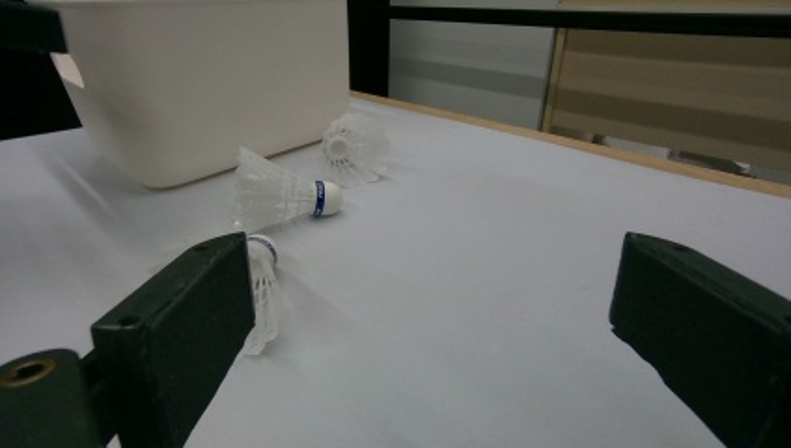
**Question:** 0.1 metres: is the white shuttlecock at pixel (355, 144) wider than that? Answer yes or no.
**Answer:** No

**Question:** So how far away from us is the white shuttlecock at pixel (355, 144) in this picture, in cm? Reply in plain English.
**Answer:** From where the picture was taken, the white shuttlecock at pixel (355, 144) is about 35 centimetres away.

